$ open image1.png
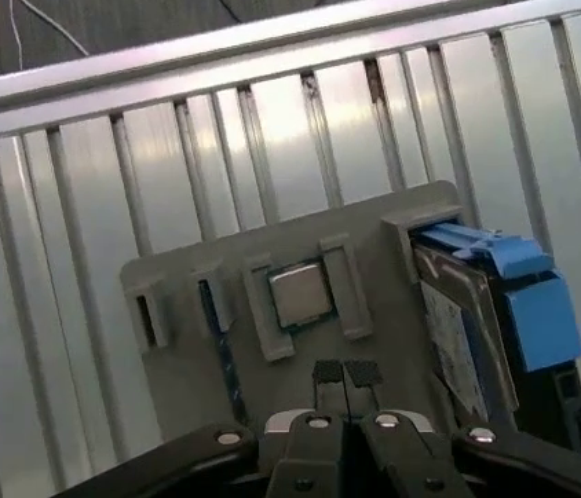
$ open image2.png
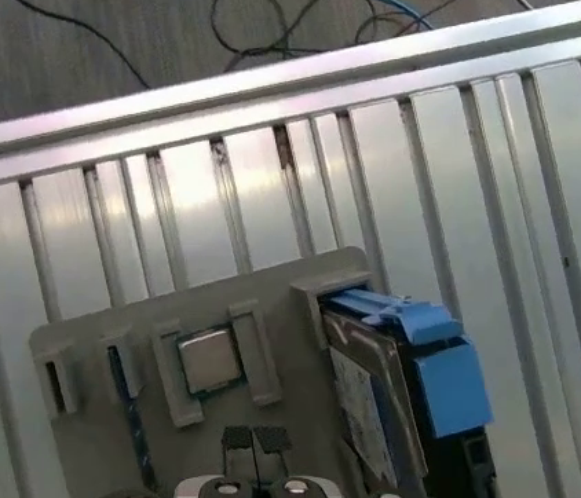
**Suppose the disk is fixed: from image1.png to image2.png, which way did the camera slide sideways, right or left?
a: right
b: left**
a

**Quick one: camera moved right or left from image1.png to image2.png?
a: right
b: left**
a

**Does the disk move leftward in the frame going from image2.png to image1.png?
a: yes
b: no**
b

